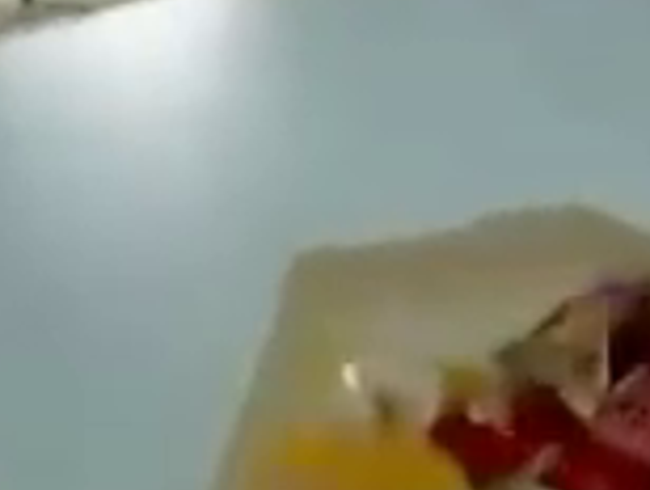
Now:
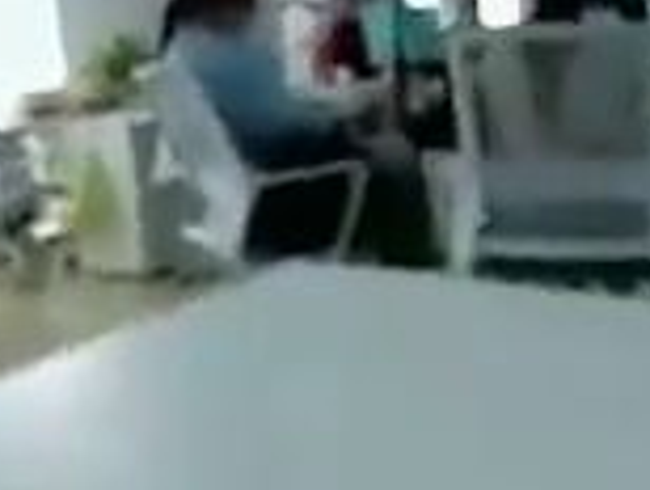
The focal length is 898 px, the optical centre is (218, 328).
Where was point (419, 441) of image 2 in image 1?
[608, 83]
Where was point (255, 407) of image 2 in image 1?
[430, 39]
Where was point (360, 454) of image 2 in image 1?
[547, 84]
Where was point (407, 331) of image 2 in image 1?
[572, 2]
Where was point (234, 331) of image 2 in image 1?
out of view
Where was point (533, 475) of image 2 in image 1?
out of view
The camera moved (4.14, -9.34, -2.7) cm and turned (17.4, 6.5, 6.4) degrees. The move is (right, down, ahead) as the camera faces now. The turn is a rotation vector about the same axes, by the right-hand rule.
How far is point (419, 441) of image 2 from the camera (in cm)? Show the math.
In image 1: (608, 83)
Lens distortion: too large to triangulate
Estimated depth: about 61.6 cm
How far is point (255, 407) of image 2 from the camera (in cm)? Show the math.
In image 1: (430, 39)
Lens distortion: too large to triangulate
Estimated depth: about 73.7 cm
